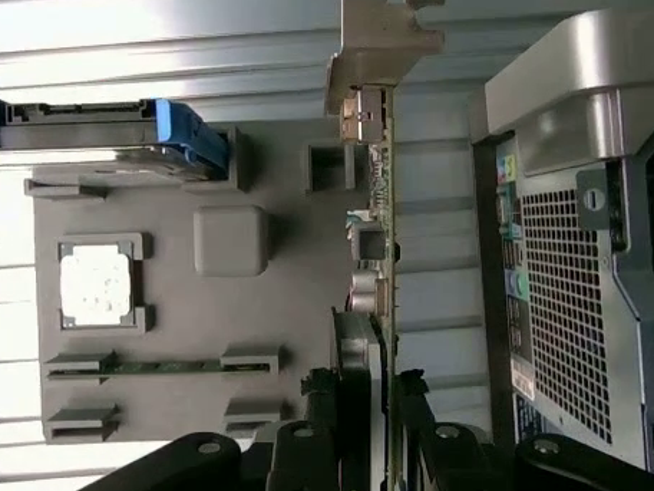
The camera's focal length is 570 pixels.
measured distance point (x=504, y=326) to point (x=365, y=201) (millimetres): 120
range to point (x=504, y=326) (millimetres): 363
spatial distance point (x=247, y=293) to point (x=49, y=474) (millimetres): 184
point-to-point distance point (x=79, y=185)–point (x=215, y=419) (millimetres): 172
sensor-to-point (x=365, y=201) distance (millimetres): 371
